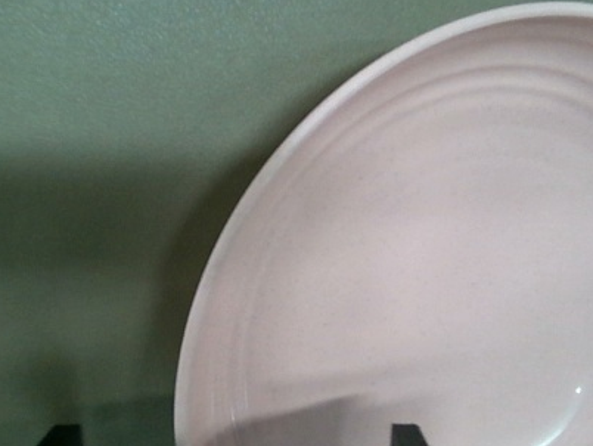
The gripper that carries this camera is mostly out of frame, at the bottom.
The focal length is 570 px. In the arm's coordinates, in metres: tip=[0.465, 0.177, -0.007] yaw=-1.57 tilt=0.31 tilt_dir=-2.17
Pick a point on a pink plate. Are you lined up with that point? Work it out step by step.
Pink plate: pixel (483, 254)
Spot straight below the gripper: (237, 441)
Error right in the image ≈ 0.077 m
Error up in the image ≈ 0.049 m
Image right, in the arm's axes = (cos(yaw), sin(yaw)) = (cos(-1.57), sin(-1.57)) = (0.001, -1.000)
Image up, in the arm's axes = (-sin(yaw), cos(yaw)) = (1.000, 0.001)
Move = error right × image right + error up × image up = 0.077 × (0.001, -1.000) + 0.049 × (1.000, 0.001) = (0.049, -0.077) m
New position = tip + move = (0.465, 0.177) + (0.049, -0.077) = (0.514, 0.100) m
Length of the move = √(0.049² + (-0.077)²) = 0.091 m
Lined up (within 0.02 m)? 0.091 ≥ 0.02, so no
